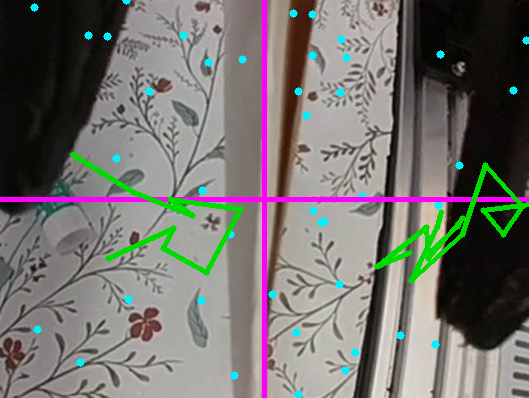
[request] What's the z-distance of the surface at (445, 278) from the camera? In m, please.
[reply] Close to 0.071 metres.
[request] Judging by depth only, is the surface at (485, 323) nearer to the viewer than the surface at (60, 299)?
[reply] Yes
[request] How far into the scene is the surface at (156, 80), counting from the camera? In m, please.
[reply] Roughly 0.324 metres from the viewpoint.
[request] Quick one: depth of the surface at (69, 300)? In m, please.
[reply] The depth is 0.254 metres.
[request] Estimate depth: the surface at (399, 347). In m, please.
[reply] Approximately 0.287 metres.
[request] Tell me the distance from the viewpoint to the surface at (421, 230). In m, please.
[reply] Depth: 0.320 metres.
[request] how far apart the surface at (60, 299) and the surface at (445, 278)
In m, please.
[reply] The distance is about 0.230 metres.
